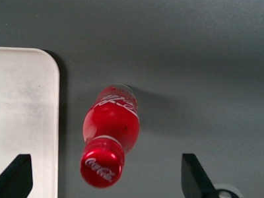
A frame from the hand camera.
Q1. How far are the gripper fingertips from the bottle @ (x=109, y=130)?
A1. Roughly 1.5 inches

